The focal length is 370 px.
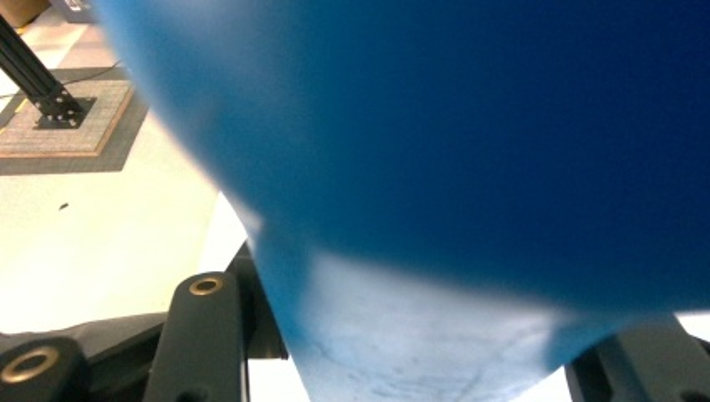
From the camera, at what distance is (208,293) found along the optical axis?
0.241ft

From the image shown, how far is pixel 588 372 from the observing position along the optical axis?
6.5 cm

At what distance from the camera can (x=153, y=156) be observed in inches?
47.66

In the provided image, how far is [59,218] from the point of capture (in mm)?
1037

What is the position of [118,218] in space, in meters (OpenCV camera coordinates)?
(-0.682, 0.052, 1.044)

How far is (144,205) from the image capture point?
1081 mm

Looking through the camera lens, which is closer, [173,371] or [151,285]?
[173,371]

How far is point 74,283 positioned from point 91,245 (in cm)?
11.2

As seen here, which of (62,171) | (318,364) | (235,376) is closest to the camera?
(235,376)

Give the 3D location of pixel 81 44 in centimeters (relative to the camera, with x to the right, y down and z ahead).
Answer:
(-117.9, -67.5, 155.9)

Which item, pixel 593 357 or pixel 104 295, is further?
pixel 104 295

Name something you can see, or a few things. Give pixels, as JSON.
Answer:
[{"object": "blue wall", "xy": [469, 143]}]

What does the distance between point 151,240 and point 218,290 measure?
1077mm

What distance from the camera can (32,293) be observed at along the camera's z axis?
913mm

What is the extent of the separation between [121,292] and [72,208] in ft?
1.139

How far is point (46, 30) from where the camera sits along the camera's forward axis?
162.0cm

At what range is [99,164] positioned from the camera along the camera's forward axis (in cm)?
115.9

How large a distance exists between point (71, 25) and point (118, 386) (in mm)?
2196
